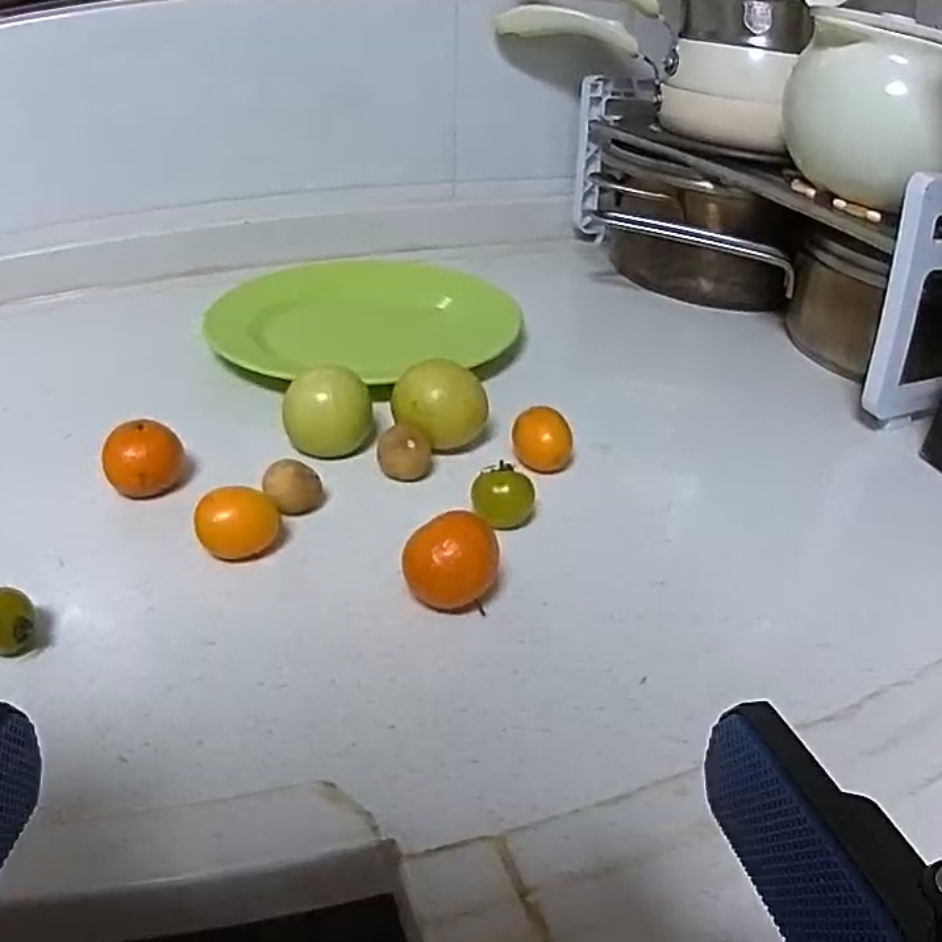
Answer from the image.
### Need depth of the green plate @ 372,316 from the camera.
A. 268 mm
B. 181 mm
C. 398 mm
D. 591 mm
D.

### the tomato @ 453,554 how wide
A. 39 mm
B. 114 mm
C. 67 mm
A.

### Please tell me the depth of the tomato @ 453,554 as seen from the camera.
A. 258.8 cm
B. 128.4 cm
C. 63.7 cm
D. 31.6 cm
D.

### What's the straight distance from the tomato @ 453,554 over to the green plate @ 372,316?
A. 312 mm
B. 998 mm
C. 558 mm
A.

